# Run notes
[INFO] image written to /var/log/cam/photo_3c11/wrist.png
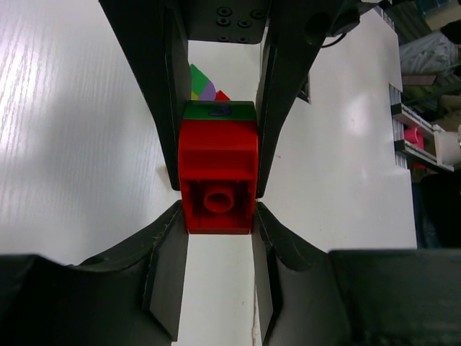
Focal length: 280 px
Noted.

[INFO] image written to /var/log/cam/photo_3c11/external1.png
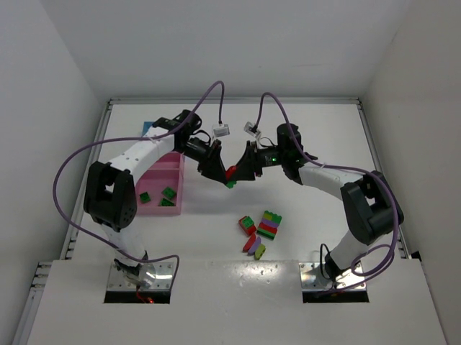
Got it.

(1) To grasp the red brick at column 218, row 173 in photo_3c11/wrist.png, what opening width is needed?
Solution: 3.2 cm
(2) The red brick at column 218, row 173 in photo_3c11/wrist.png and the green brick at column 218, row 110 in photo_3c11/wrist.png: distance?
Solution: 3.0 cm
